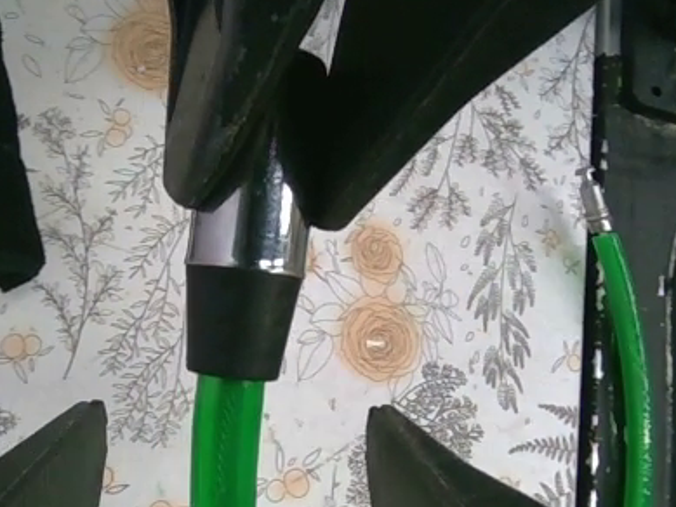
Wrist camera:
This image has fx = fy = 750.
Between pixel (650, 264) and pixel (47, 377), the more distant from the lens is pixel (650, 264).
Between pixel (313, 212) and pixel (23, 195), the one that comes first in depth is pixel (313, 212).
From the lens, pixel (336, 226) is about fourteen centimetres away.
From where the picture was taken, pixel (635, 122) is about forty-four centimetres away.
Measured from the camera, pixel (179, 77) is twelve centimetres away.
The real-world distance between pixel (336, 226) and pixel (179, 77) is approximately four centimetres.
